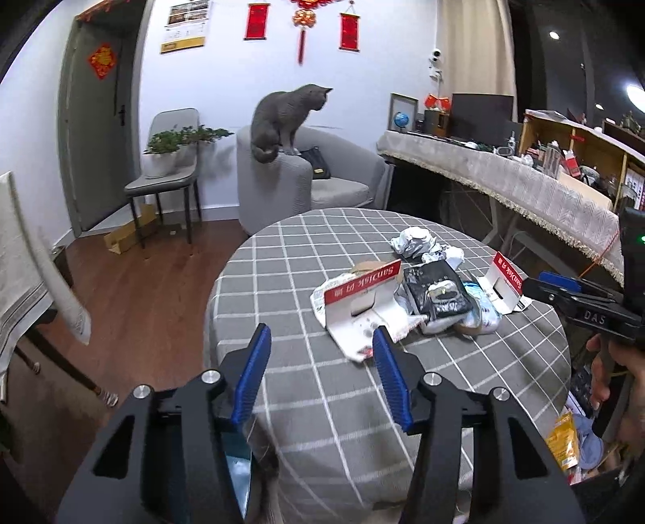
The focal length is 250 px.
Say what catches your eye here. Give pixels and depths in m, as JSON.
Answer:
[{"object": "red-and-white SanDisk card", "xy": [363, 300], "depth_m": 0.213}, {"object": "crumpled foil wad", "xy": [415, 240], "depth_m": 0.308}, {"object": "round table", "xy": [282, 250], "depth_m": 0.331}, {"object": "black plastic packet", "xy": [437, 290], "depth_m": 0.217}]

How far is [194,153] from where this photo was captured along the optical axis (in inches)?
49.30

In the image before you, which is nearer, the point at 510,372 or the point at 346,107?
the point at 510,372

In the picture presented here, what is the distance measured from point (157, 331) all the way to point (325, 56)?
183.1cm

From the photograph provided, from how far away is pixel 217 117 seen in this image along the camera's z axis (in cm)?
129.0

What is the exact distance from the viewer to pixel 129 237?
123.7cm

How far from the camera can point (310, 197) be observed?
3.224 ft

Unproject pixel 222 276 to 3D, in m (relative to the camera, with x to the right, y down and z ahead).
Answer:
(-0.114, 0.012, 0.271)

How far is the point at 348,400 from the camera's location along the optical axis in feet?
0.521

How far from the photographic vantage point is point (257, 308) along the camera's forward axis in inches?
9.17

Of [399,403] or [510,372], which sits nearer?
[399,403]

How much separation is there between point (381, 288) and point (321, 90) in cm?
84.1

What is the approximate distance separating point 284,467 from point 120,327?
1029 millimetres

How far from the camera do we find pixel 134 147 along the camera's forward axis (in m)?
1.206

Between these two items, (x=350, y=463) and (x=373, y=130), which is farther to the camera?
(x=373, y=130)

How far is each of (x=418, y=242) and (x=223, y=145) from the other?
1.557 m

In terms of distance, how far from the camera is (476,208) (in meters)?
1.357

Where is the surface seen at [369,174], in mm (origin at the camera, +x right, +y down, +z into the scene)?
(276, -517, 1301)
